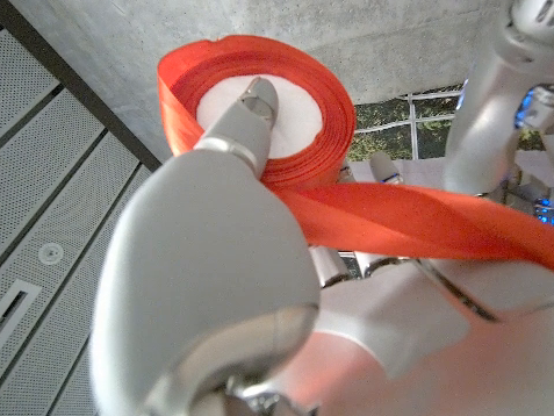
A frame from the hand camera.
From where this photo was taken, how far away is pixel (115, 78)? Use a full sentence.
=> Looking through the camera, pixel (115, 78) is about 113.4 cm away.
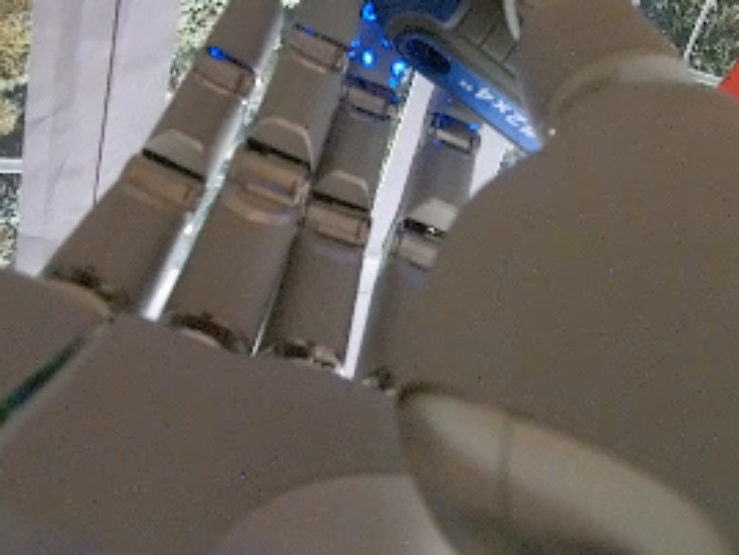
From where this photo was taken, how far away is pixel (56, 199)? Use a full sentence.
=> Looking through the camera, pixel (56, 199) is about 52.2 cm away.
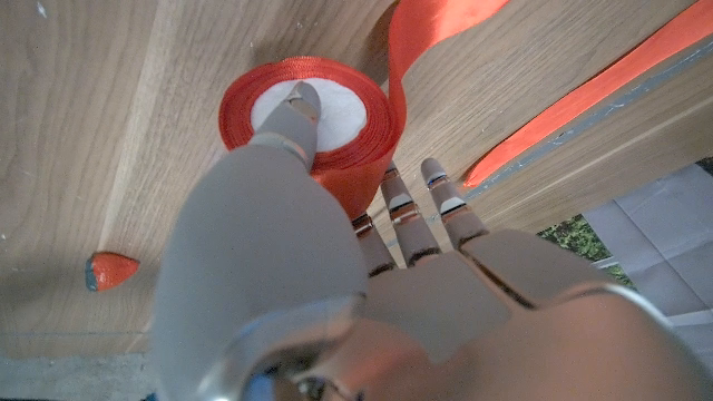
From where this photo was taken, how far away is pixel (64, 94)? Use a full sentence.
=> Looking through the camera, pixel (64, 94) is about 16.6 cm away.
